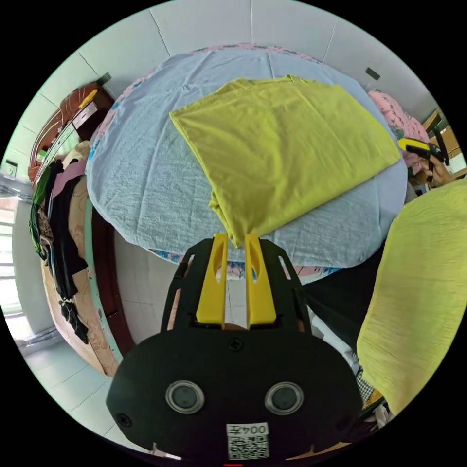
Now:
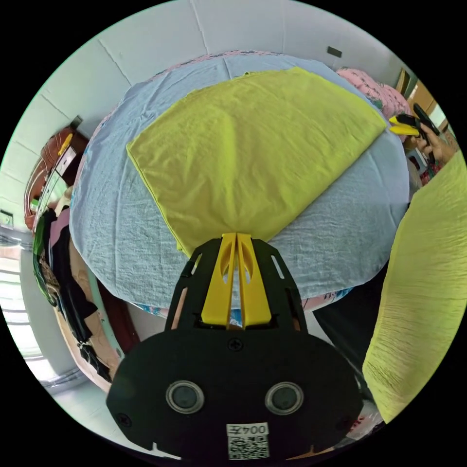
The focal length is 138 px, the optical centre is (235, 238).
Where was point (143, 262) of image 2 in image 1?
[173, 213]
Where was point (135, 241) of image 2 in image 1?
[167, 194]
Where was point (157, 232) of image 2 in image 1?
[192, 190]
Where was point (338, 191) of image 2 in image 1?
[340, 194]
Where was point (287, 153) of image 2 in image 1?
[309, 156]
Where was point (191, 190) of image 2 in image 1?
[232, 164]
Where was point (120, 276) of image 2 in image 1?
[143, 223]
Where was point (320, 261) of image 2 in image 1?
[316, 240]
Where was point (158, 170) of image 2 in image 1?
[203, 139]
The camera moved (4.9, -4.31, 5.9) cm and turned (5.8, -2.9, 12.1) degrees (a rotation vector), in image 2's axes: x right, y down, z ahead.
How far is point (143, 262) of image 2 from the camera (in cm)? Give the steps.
Same point in image 1: (173, 213)
Lens distortion: too large to triangulate
Depth ≈ 22.4 cm
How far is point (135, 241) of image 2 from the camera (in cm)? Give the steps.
Same point in image 1: (167, 194)
Lens distortion: too large to triangulate
Depth ≈ 23.1 cm
